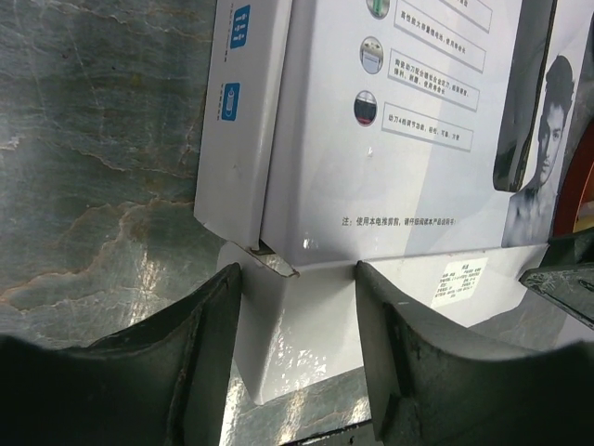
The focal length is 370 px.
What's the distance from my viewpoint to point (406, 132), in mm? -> 151 millimeters
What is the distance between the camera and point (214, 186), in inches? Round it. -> 6 inches
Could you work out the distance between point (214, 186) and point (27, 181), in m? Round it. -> 0.07 meters
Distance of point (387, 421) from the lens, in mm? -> 90 millimeters
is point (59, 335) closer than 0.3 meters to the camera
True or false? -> true
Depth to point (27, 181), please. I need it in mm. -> 147 millimeters
